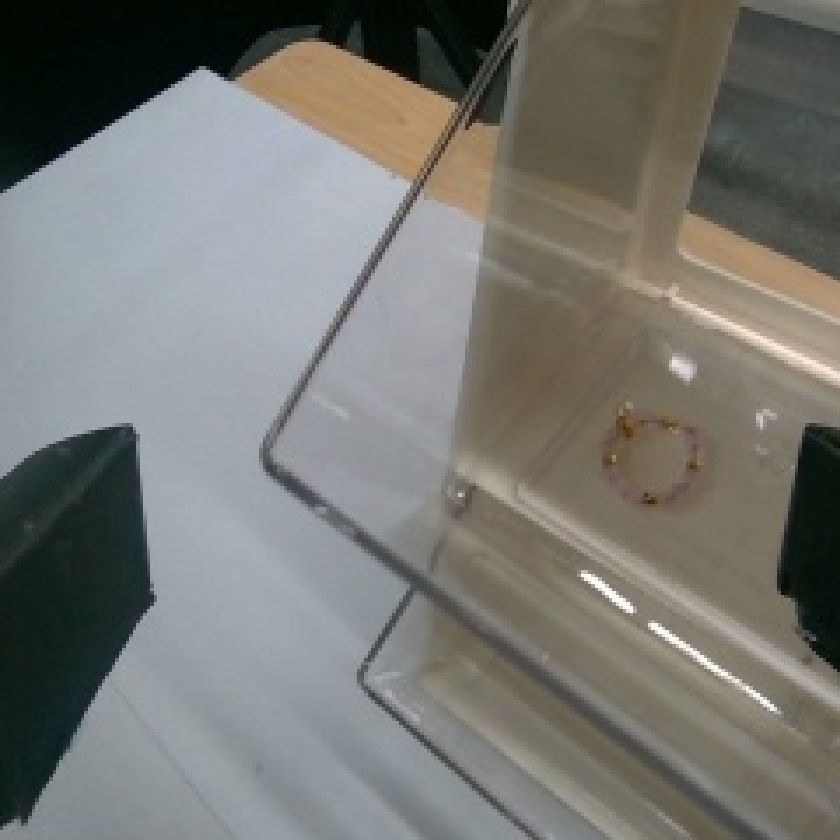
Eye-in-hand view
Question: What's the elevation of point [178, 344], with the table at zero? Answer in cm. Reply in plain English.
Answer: Its height is 0.0 centimeters.

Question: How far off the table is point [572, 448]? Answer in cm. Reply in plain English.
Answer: Its height is 13.2 centimeters.

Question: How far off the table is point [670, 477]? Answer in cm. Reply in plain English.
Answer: It's 13.3 centimeters up.

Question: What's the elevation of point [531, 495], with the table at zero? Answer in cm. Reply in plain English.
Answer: It's 12.9 centimeters up.

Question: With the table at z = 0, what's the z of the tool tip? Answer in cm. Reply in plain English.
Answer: The tips are 20.7 centimeters up.

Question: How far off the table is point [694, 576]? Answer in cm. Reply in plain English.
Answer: Its height is 13.0 centimeters.

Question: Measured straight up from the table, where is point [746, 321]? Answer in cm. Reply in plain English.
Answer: It's 13.2 centimeters up.

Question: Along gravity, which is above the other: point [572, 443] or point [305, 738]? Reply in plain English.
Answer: It's point [572, 443].

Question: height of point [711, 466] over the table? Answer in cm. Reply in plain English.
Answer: It's 13.2 centimeters up.

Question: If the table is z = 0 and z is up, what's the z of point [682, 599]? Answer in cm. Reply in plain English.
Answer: Its height is 13.0 centimeters.

